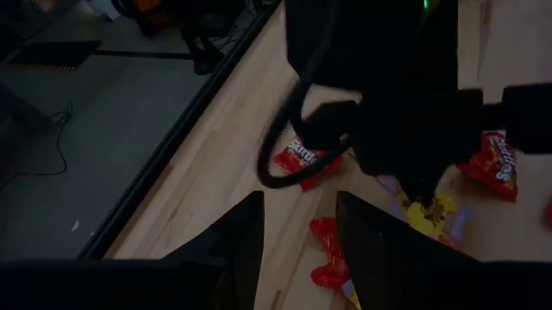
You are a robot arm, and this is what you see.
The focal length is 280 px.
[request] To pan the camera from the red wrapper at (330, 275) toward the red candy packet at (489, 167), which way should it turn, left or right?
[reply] right
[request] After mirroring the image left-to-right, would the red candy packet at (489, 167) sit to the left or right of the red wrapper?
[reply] left
